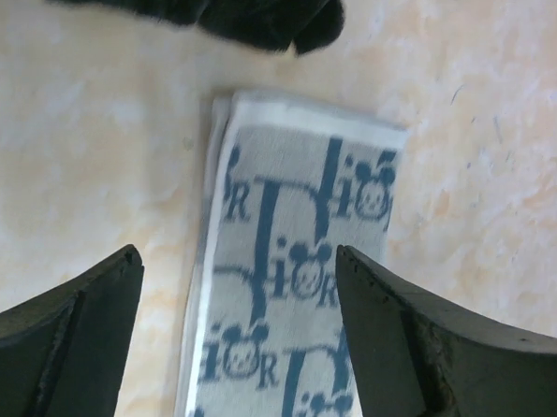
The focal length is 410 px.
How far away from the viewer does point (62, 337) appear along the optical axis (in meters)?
0.078

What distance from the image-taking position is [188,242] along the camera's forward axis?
240 mm

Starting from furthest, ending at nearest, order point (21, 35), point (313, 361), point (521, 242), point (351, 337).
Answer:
point (521, 242) → point (313, 361) → point (21, 35) → point (351, 337)

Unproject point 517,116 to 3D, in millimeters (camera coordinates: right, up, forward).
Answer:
(191, 74, 343)

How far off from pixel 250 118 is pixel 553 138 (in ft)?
0.945

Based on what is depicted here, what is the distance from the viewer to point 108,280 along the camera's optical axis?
106 mm

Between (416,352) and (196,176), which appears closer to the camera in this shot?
(416,352)

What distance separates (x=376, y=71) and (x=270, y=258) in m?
0.143

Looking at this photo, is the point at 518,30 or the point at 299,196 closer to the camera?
the point at 299,196

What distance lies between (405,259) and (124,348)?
246 mm

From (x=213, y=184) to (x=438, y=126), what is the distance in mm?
179

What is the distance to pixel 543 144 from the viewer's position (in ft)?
1.195

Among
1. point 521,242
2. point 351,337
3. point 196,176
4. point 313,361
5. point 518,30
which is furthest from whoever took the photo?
point 521,242

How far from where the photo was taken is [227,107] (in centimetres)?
23.1

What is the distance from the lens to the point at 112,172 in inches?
8.35

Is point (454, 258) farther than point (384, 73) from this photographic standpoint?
Yes

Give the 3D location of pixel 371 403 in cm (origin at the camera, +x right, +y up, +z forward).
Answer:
(2.5, -5.4, 11.5)

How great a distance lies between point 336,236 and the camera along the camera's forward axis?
0.872ft

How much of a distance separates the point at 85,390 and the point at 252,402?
19.0 centimetres

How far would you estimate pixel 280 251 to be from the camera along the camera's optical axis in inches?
9.86

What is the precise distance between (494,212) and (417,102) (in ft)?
0.420

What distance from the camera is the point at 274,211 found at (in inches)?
9.60

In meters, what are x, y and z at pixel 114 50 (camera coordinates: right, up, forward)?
(-0.085, 0.082, 0.200)
